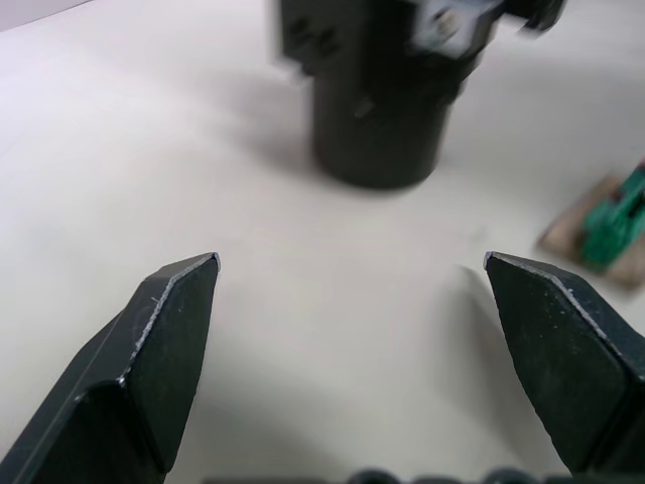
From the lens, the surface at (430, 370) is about 0.093 metres away.
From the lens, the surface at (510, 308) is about 0.092 metres away.
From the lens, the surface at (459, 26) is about 0.089 metres away.
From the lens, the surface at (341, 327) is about 0.101 metres away.
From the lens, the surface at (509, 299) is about 0.092 metres away.
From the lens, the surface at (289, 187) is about 0.138 metres away.
